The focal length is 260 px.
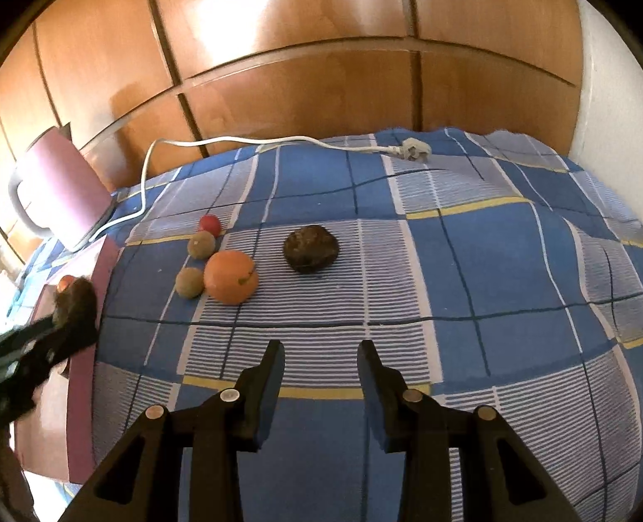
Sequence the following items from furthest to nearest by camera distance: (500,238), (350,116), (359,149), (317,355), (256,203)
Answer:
(350,116)
(359,149)
(256,203)
(500,238)
(317,355)

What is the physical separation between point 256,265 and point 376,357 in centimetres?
14.3

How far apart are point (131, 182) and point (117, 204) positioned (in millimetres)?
97

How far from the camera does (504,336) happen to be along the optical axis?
0.437 feet

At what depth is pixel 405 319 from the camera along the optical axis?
0.157 meters

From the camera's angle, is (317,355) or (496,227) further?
(496,227)

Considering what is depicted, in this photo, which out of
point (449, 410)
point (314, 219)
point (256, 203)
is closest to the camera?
point (449, 410)

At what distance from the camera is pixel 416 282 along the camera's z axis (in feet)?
0.574

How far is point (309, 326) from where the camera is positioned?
0.165 meters

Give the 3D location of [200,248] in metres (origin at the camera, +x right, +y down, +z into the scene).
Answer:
(-0.112, -0.013, 0.219)

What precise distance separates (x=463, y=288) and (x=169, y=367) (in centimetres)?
22.5

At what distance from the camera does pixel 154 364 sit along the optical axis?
15.6 centimetres

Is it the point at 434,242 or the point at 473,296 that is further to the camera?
the point at 434,242

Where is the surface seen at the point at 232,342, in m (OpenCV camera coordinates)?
(-0.061, 0.056, 0.163)

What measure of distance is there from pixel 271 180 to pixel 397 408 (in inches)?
11.32

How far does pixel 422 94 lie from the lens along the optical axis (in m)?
0.324

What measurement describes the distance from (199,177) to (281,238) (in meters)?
0.229

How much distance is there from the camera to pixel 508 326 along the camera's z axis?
0.451ft

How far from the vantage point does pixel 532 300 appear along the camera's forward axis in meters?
0.145

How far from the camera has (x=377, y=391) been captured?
0.256 feet

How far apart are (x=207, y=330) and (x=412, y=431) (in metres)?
0.160

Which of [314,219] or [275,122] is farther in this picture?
[275,122]

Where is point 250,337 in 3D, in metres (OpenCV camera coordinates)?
(-0.049, 0.052, 0.165)
